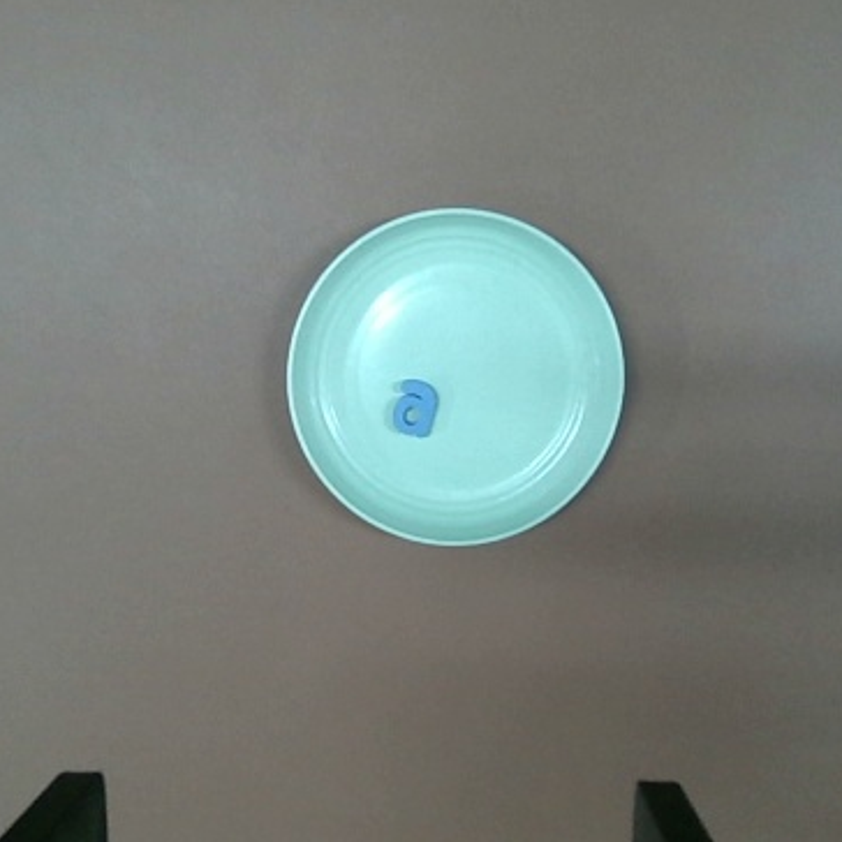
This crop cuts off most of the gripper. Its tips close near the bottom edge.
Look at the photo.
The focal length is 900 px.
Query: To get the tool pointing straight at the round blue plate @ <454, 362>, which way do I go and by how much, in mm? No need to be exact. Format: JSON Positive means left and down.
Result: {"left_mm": -26, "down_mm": -104}
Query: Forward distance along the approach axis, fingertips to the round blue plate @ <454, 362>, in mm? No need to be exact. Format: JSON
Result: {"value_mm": 397}
